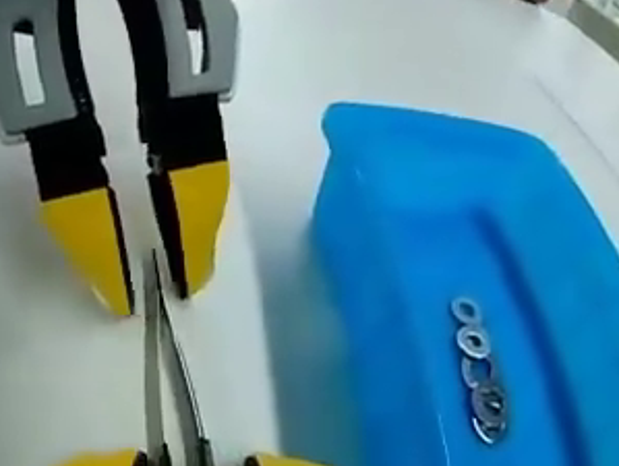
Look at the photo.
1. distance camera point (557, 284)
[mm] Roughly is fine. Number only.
182
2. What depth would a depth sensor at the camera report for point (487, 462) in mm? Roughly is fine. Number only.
136
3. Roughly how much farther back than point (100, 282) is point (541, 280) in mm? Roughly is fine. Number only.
67
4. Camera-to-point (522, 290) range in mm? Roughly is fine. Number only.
196
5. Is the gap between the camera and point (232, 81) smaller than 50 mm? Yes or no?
no
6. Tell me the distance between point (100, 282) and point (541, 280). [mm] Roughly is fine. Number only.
192
